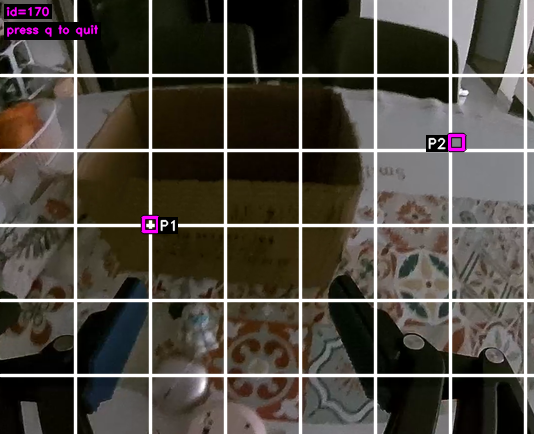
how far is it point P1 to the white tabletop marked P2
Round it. Approximately 52 centimetres
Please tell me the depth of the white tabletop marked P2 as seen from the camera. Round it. Approximately 47 centimetres
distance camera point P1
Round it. Approximately 24 centimetres
